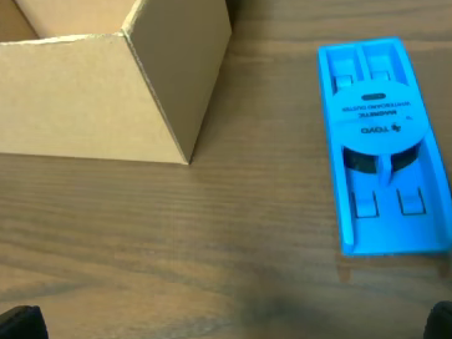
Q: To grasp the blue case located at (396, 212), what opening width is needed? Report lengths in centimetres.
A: Approx. 5.3 centimetres
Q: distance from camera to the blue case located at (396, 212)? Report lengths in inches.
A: Approx. 8.0 inches
